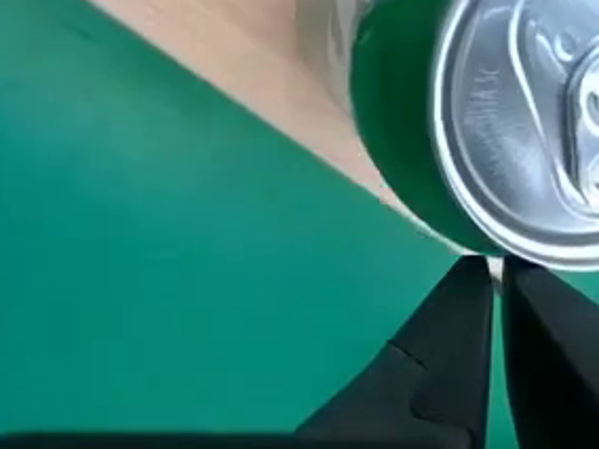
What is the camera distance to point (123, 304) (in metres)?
0.281

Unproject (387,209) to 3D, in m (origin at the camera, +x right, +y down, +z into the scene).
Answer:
(0.036, -0.006, 0.276)

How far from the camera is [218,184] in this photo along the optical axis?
10.47 inches

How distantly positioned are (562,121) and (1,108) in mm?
207

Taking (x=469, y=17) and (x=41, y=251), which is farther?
(x=41, y=251)

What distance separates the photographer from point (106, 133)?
25.6 cm

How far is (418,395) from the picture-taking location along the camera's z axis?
0.207ft

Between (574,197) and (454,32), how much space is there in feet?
0.105

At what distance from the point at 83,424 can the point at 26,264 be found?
71 mm

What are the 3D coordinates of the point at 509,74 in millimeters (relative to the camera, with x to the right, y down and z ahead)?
(29, -21, 92)

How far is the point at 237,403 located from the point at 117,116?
128mm

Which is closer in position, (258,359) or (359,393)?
(359,393)

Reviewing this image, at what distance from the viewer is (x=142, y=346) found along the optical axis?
11.36 inches

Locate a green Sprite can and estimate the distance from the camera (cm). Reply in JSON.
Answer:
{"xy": [574, 74], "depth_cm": 9.3}

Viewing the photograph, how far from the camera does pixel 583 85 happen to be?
9.3 cm

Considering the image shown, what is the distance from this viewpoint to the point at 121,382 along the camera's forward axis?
29.3 centimetres

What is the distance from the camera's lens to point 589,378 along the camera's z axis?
6.3cm

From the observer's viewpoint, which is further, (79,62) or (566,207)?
(79,62)
